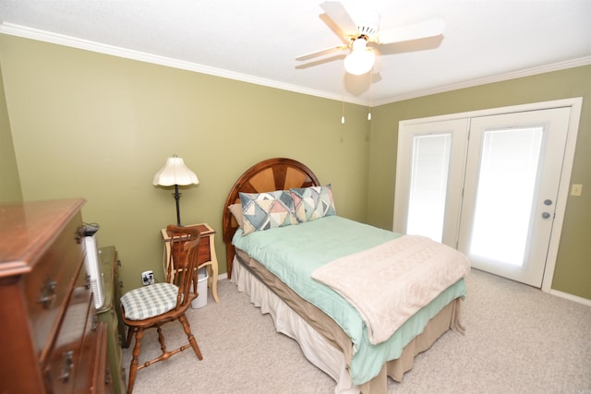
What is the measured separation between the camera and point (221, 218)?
2.87 meters

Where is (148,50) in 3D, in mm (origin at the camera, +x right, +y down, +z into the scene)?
(-1322, -1318, 2191)

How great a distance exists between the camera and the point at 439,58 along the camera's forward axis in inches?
92.2

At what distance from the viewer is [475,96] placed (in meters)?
3.01

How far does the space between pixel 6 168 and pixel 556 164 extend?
15.8ft

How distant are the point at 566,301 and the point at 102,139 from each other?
15.8 feet

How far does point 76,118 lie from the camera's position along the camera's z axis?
81.0 inches

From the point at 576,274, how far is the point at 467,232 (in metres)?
1.00

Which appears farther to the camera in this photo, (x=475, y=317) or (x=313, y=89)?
(x=313, y=89)

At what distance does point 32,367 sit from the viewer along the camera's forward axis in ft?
1.73

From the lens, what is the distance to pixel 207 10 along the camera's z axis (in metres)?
1.60

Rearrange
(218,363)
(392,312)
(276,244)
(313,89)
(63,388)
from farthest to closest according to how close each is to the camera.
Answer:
(313,89) → (276,244) → (218,363) → (392,312) → (63,388)

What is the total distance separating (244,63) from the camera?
97.3 inches

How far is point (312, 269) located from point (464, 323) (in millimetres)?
1590

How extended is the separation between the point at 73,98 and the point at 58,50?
14.3 inches

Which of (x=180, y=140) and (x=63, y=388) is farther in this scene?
(x=180, y=140)

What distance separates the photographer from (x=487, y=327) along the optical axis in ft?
7.06

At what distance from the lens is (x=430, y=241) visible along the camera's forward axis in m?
2.18

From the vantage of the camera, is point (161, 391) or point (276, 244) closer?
point (161, 391)

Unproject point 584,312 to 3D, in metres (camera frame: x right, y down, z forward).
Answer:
(2.78, 1.11, 2.34)

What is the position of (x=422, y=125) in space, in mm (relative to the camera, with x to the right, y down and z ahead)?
(1843, -1032, 3543)

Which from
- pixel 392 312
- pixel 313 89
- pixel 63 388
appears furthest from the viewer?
pixel 313 89

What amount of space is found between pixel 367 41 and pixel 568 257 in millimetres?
3051
